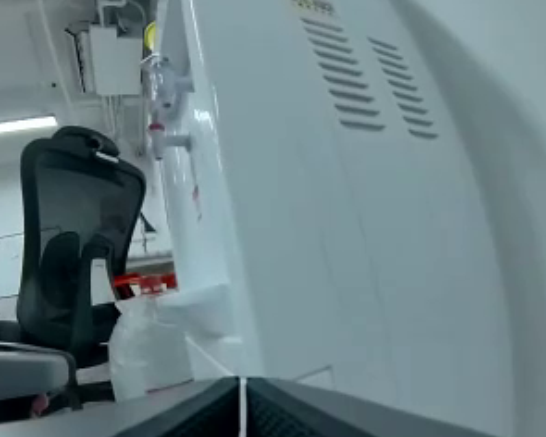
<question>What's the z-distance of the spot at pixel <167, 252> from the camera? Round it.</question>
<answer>6 ft</answer>
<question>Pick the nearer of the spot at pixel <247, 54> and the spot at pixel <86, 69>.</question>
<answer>the spot at pixel <247, 54></answer>
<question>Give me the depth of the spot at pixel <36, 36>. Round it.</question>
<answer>7 ft</answer>
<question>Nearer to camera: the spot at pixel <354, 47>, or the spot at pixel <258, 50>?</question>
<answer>the spot at pixel <258, 50></answer>
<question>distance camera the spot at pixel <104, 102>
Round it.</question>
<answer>10 ft</answer>
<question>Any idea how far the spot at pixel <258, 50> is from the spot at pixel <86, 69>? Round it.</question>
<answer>11 ft</answer>
